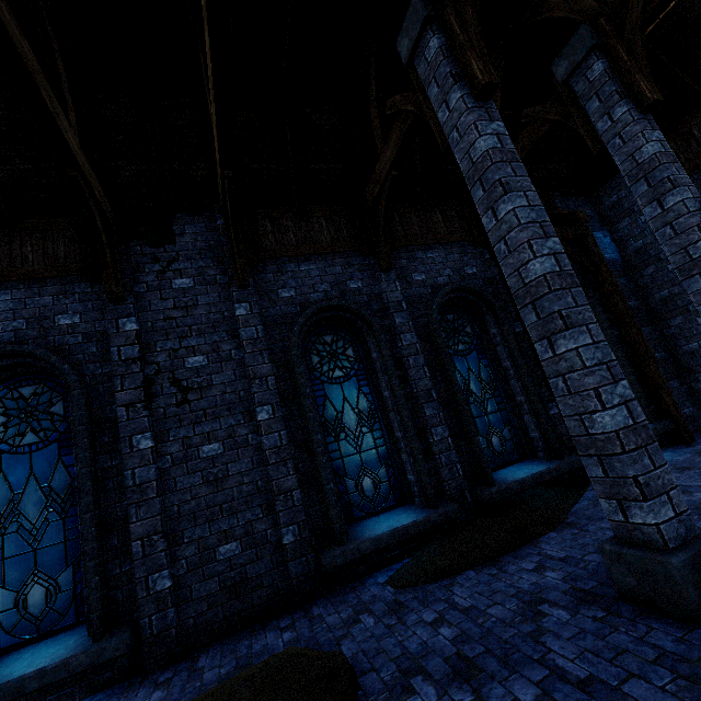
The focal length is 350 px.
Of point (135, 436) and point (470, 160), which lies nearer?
point (470, 160)

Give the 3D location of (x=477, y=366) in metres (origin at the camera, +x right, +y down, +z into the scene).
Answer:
(2.89, 0.36, 8.00)

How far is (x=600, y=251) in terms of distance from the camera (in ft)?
30.2

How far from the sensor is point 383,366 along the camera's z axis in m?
6.83

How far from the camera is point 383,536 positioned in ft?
18.2

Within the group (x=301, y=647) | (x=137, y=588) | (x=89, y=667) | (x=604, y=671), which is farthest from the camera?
(x=137, y=588)

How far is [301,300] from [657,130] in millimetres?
6218

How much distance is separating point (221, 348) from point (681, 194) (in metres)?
7.30

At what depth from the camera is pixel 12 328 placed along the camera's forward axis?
5.38m

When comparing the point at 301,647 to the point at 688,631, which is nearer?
the point at 688,631

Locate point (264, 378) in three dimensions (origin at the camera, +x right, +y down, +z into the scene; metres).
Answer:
(-1.50, 0.49, 6.12)

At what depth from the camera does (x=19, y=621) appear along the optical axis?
468cm

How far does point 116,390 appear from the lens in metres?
5.44

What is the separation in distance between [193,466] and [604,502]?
210 inches

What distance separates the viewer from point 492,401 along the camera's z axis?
25.6 feet

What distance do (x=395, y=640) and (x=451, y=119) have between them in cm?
606

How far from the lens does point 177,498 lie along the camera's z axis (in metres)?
5.27

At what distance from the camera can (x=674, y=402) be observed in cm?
820

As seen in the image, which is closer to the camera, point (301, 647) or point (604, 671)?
point (604, 671)

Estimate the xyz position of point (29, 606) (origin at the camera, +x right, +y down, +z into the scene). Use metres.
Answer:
(-4.36, 3.47, 4.75)

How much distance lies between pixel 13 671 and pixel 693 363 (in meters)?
14.0

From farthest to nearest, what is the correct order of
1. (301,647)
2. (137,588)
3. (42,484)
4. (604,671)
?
1. (42,484)
2. (137,588)
3. (301,647)
4. (604,671)

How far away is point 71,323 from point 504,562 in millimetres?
7409
